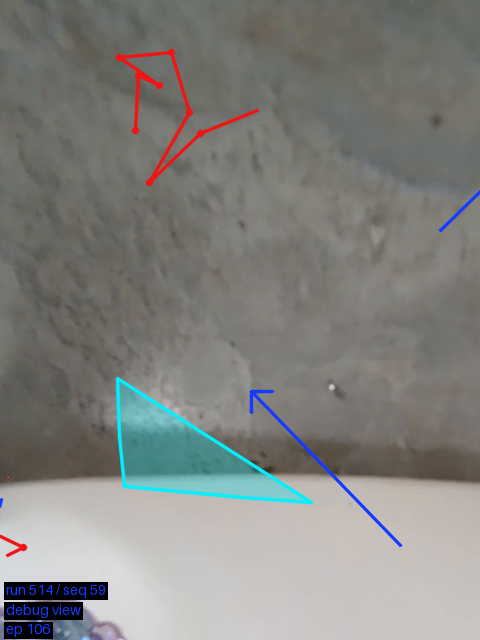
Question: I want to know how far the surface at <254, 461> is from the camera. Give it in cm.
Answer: 8.0 cm

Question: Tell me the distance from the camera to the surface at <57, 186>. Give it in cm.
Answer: 8.4 cm

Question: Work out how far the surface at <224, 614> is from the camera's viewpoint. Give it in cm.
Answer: 8.5 cm

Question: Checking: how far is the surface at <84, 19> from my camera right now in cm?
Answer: 7.9 cm

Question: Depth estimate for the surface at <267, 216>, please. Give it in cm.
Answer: 7.5 cm

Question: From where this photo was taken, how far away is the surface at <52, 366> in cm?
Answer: 8.9 cm

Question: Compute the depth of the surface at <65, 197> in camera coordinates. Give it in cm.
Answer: 8.4 cm

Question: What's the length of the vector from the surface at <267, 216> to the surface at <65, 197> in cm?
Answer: 2.6 cm

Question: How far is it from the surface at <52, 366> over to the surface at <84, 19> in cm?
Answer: 4.2 cm

